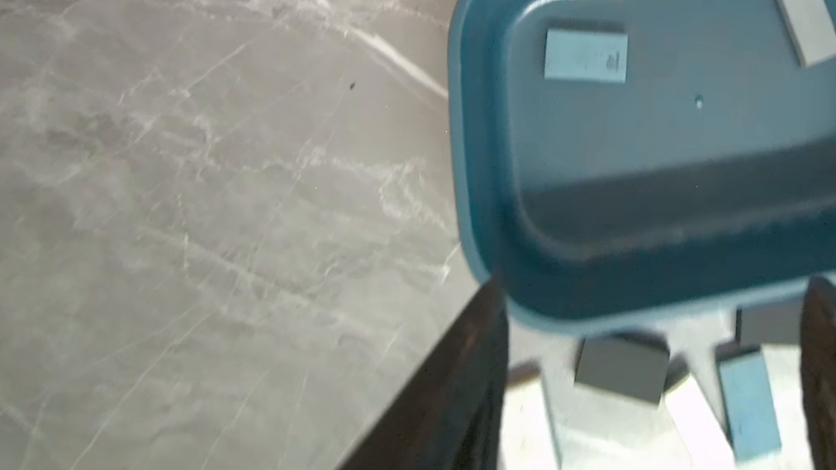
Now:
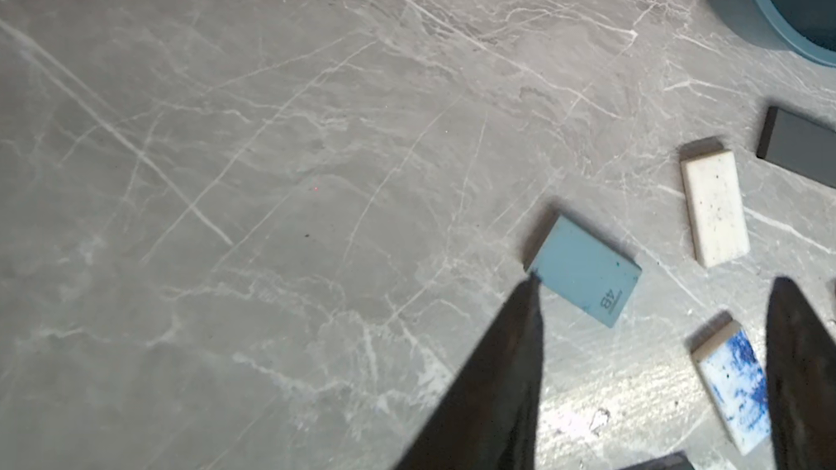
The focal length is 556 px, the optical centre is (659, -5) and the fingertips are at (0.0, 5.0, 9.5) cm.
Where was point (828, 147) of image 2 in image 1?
[646, 365]
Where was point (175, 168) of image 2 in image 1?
[58, 439]
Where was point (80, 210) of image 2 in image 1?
out of view
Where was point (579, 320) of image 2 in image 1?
out of view
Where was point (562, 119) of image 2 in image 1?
[377, 361]
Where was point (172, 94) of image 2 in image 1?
[56, 378]
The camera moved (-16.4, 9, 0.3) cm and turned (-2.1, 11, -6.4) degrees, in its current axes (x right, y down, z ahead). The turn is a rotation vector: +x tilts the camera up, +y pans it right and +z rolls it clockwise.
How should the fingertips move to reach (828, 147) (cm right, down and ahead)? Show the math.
Same point in image 1: (646, 365)
Lens distortion: small
With the camera's turn undone = (646, 365) rotated by (2.1, -11, 6.4) degrees = (498, 337)
Shift in x = 498 − 828 = -330 px
Pixels from centre = 498 − 659 = -161 px
Depth = (focal length × move right − pixels from centre × move ahead) / shift = (556 × (-16.4) − (-161) × 0.3) / (-330) = (-9118.4 − (-48.3)) / (-330) = -9070.1 / (-330) = 27.5 cm
Right of the camera ≈ 8.4 cm
Down from the camera ≈ 7.1 cm
From the fingertips = (right, down, depth) − fingertips = (8.4, 7.1, 27.5) − (0.0, 5.0, 9.5) = (8.4, 2.1, 18.0) cm
Would the fingertips close on that exact spot? no
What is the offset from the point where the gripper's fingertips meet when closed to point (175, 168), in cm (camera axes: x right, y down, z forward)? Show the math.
Same point in image 1: (58, 439)
Lens distortion: small
With the camera's turn undone = (58, 439) rotated by (2.1, -11, 6.4) degrees = (-276, 437)
Shift in x = -276 − 175 = -451 px
Pixels from centre = -276 − 659 = -935 px
Depth = (focal length × move right − pixels from centre × move ahead) / shift = (556 × (-16.4) − (-935) × 0.3) / (-451) = (-9118.4 − (-280.5)) / (-451) = -8837.9 / (-451) = 19.6 cm
Right of the camera ≈ -17.1 cm
Down from the camera ≈ 5.7 cm
From the fingertips = (right, down, depth) − fingertips = (-17.1, 5.7, 19.6) − (0.0, 5.0, 9.5) = (-17.1, 0.7, 10.1) cm
Would the fingertips close on that exact spot? no
